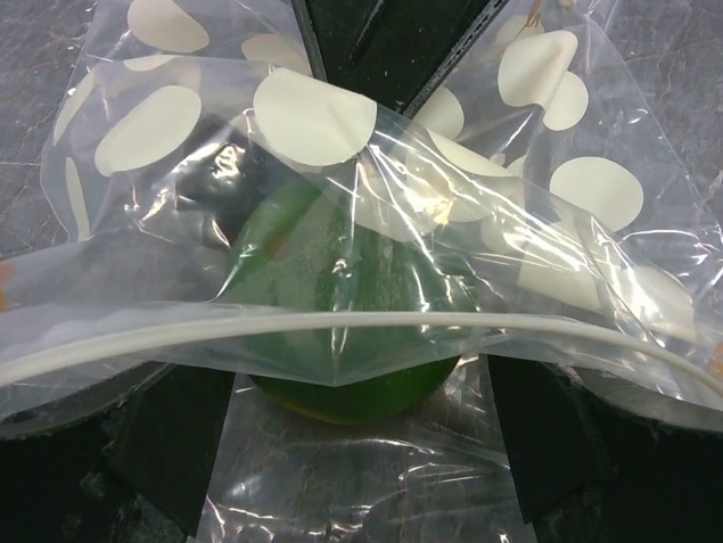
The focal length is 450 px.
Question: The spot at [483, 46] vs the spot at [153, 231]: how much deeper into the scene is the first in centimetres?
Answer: 7cm

